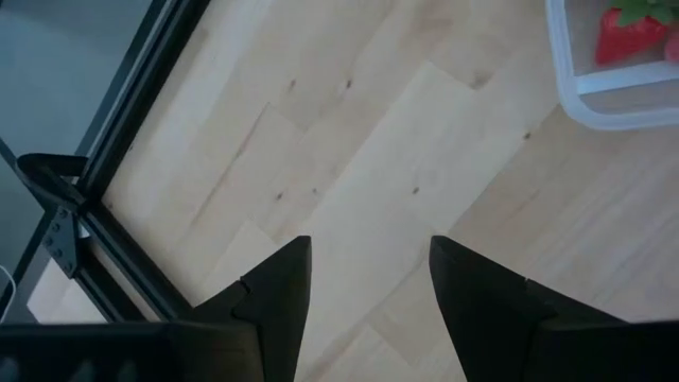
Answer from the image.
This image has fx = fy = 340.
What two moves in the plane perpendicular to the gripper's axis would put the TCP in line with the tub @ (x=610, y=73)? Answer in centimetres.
16.0 cm to the right, then 5.4 cm up
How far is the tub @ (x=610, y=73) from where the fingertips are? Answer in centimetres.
21.5 cm
